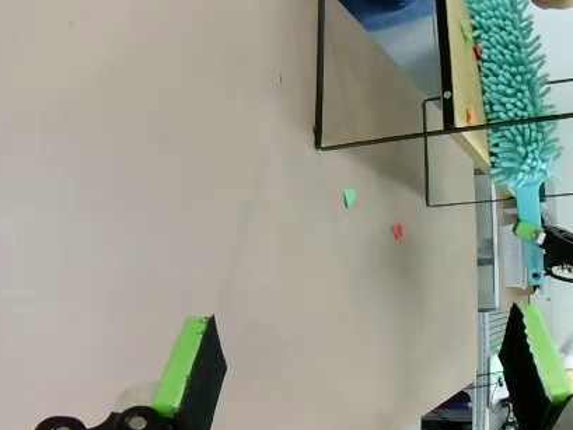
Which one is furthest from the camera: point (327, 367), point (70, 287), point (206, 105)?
point (327, 367)

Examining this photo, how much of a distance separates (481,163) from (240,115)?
1.052ft

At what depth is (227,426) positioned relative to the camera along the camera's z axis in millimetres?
405

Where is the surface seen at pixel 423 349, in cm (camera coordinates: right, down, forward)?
(23.3, 23.4, 83.4)

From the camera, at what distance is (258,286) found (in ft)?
1.502

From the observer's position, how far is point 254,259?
458 mm

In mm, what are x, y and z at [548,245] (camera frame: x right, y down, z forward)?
(342, 44, 604)

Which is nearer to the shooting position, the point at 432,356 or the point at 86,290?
the point at 86,290

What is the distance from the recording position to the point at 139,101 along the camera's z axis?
0.351 m

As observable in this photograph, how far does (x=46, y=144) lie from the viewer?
0.938 ft

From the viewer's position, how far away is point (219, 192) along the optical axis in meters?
0.421

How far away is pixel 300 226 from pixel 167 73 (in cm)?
21.9

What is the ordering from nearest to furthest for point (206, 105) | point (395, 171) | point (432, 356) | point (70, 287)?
point (70, 287)
point (206, 105)
point (395, 171)
point (432, 356)

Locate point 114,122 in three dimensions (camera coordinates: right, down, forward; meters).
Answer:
(-0.119, -0.062, 0.332)

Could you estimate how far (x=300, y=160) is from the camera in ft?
1.747

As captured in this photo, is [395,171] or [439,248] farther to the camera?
[439,248]

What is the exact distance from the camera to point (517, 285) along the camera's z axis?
2.090 meters

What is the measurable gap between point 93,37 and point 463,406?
2.368 m

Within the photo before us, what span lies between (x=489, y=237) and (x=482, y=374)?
577 millimetres

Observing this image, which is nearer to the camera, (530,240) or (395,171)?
(530,240)

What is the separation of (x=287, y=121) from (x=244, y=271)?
0.547 feet

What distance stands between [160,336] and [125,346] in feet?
0.107

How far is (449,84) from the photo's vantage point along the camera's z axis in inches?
18.81
